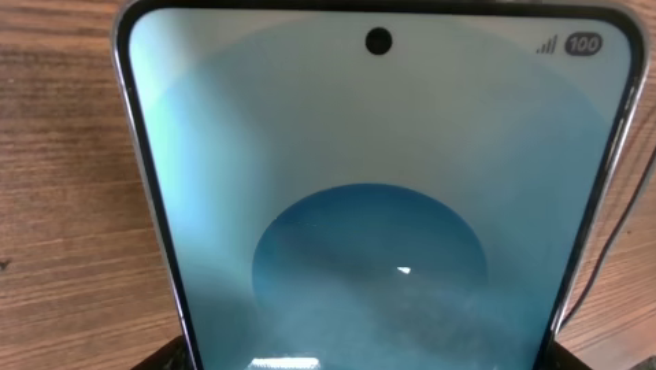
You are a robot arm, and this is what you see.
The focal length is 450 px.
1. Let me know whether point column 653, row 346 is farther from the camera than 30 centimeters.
Yes.
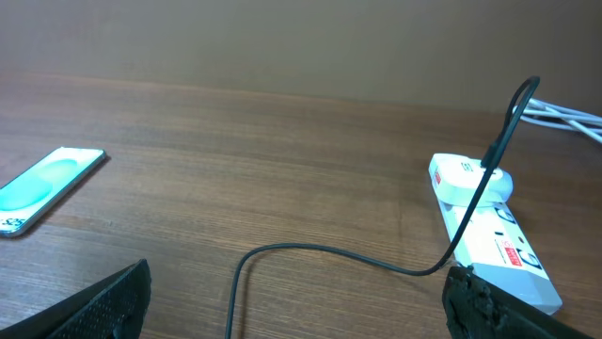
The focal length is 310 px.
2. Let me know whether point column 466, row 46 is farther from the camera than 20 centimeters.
Yes.
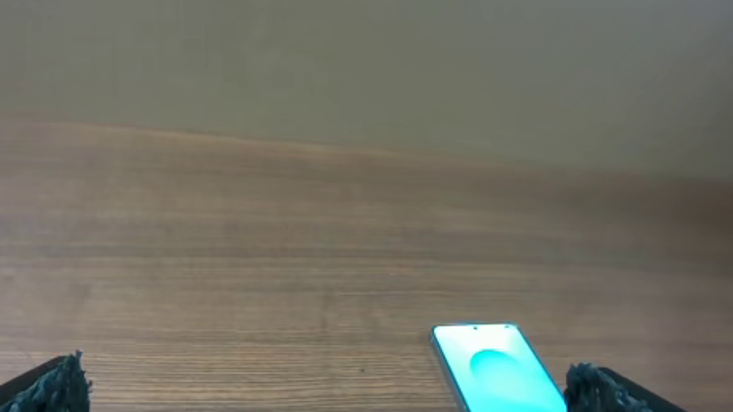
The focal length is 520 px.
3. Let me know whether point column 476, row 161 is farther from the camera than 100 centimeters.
No.
